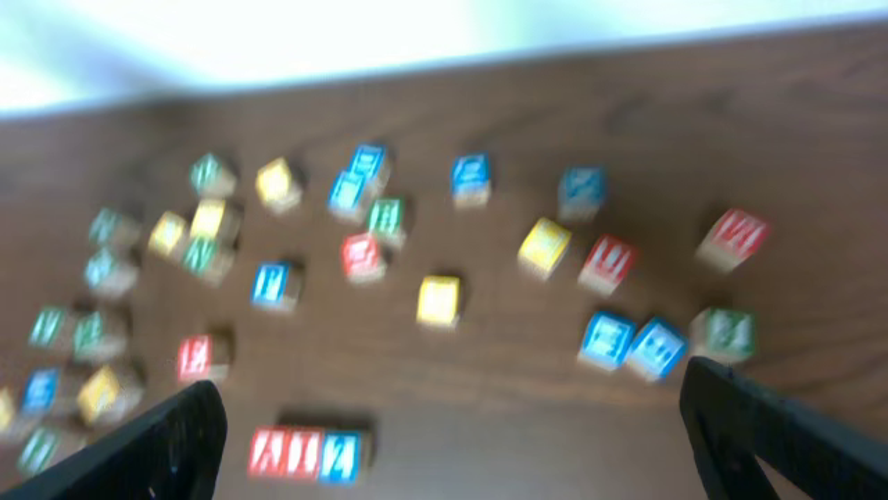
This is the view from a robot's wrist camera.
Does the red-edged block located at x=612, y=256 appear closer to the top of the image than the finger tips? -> yes
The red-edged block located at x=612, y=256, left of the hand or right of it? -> right
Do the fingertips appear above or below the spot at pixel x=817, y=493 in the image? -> above
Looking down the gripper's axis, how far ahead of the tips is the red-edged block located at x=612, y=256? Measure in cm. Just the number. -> 25.2
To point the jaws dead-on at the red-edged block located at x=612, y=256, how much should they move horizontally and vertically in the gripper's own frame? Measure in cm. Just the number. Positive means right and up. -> 13.6, -8.3
